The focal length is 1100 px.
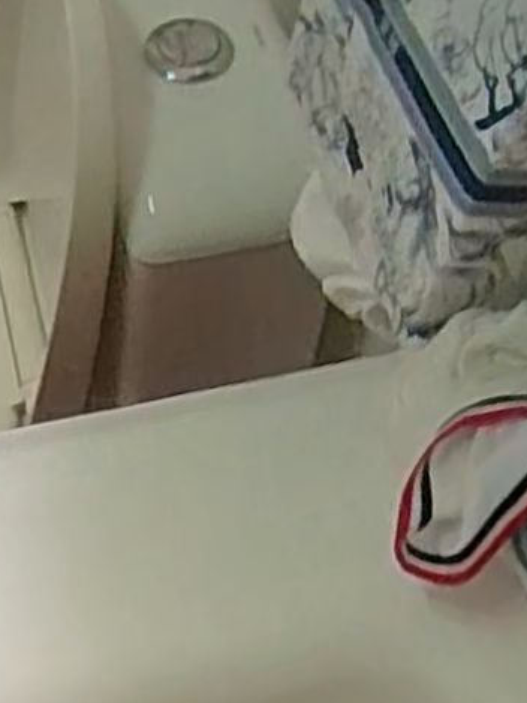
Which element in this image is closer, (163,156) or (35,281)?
(163,156)

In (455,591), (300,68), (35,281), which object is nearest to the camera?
(455,591)

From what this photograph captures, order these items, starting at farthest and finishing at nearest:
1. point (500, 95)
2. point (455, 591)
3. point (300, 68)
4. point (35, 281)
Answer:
point (35, 281) > point (300, 68) > point (455, 591) > point (500, 95)

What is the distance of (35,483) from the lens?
1.728 feet

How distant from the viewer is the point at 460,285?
536mm

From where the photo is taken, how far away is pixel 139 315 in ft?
2.747

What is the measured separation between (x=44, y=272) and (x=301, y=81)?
569 millimetres

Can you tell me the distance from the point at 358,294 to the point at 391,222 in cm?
7.4

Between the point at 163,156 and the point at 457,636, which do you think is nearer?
the point at 457,636

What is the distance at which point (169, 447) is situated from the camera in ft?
1.785

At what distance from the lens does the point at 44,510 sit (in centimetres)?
52.6

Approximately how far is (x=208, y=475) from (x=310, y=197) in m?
0.200

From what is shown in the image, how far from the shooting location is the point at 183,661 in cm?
50.9

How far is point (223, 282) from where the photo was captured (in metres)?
0.818

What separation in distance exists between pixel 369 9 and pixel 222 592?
0.960 feet

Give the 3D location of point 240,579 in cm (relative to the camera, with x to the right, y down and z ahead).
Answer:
(-1.2, 10.7, 53.2)

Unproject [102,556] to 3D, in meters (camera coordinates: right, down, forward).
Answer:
(-0.077, 0.096, 0.526)

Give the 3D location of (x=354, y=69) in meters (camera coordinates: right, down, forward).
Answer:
(0.047, -0.146, 0.568)

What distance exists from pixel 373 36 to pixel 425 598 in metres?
0.268

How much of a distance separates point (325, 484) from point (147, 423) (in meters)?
0.091

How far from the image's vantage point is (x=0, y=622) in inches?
19.87

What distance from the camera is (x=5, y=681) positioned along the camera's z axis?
49.5 cm

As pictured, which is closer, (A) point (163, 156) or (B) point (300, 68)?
(B) point (300, 68)
